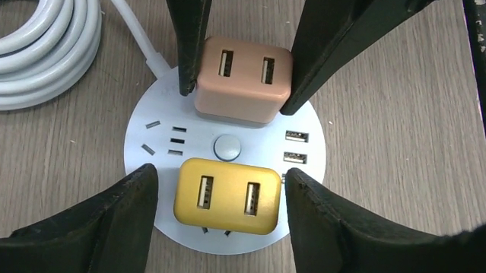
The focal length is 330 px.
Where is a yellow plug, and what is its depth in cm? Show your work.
Position in the image: (227, 200)
Edge pixels: (177, 189), (278, 204)
Apparent size = √((278 − 177)² + (204 − 189)²) = 102 px
Real size ≈ 3.9 cm
Depth = focal length × real size / apparent size = 330 × 3.9 / 102 = 12.6 cm
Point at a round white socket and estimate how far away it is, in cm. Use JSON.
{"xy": [170, 135], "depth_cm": 17.4}
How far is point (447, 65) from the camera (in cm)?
23.0
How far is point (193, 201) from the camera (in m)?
0.123
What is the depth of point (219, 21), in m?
0.226
